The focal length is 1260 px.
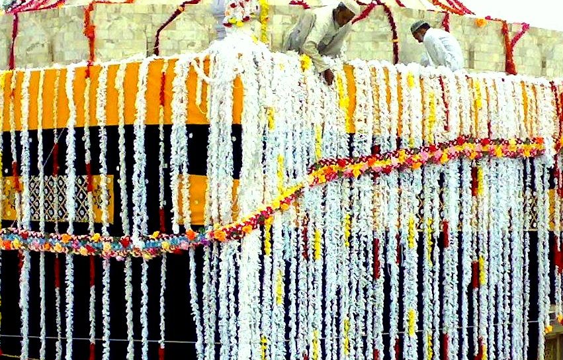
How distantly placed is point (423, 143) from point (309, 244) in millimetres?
1216

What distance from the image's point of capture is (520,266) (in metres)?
9.28

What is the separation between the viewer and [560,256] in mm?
9699

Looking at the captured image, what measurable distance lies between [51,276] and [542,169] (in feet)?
12.2

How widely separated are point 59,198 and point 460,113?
282 centimetres

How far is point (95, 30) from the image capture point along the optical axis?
9307mm

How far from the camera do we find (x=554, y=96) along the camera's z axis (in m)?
9.45

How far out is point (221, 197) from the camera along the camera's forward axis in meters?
7.48

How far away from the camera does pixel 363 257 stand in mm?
8215

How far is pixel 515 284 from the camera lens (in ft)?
30.3

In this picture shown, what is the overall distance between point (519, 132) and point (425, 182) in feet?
3.28

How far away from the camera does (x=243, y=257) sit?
24.5 ft

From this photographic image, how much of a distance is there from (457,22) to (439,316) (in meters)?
2.65

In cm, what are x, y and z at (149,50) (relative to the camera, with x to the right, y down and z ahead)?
(-99, -97, 940)

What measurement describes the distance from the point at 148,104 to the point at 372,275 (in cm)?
186

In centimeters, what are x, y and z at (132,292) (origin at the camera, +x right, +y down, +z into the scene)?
(-94, 71, 793)

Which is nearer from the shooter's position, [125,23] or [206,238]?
[206,238]

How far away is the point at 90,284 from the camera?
8155mm

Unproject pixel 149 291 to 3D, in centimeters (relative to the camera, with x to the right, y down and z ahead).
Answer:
(-83, 70, 785)

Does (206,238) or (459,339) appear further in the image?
(459,339)
